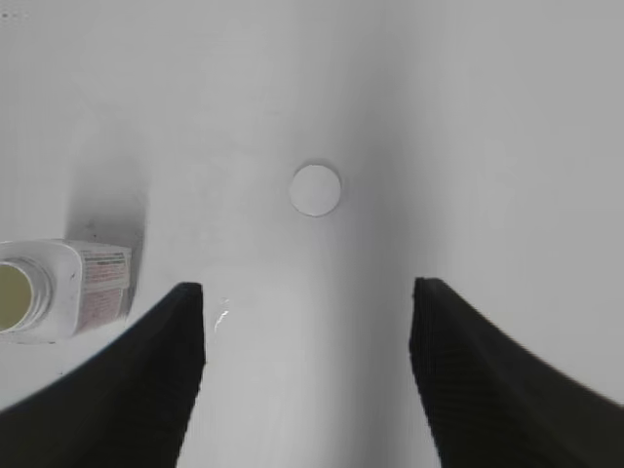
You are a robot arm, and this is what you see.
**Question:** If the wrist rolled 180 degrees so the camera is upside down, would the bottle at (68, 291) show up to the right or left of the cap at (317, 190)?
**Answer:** right

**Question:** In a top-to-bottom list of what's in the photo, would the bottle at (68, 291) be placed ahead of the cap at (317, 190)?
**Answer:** no

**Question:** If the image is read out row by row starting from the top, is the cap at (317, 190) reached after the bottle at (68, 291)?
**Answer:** no

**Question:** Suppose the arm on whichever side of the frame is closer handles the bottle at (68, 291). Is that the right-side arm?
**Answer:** no

